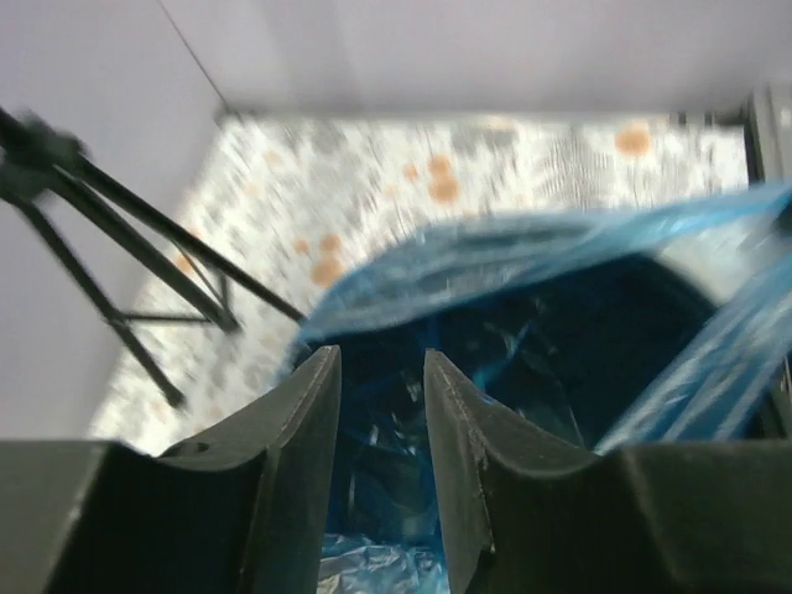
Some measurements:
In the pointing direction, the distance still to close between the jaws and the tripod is 179 mm.
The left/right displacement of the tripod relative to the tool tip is 215 mm to the left.
